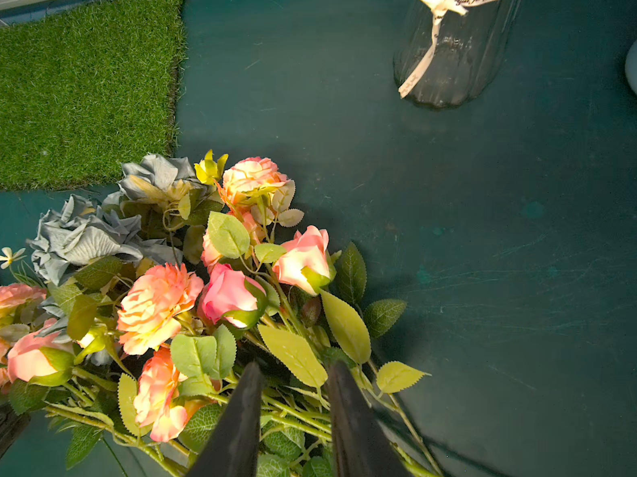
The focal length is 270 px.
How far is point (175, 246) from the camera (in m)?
0.35
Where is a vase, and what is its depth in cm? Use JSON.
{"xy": [447, 89], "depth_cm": 26.4}
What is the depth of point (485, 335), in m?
0.25
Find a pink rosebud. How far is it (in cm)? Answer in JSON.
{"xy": [307, 247], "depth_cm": 25.9}
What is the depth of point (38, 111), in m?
0.48
